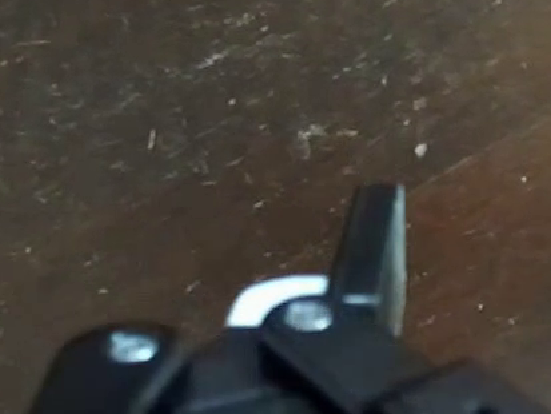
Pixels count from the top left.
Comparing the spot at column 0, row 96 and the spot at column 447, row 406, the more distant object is the spot at column 0, row 96.
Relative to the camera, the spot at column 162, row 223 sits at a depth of 26.8 cm.
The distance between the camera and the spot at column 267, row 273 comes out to 26.7 cm.
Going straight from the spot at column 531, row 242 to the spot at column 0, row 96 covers 14.4 cm.
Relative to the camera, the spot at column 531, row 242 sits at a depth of 26.4 cm.
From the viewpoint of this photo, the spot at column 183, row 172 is 26.8 cm away.
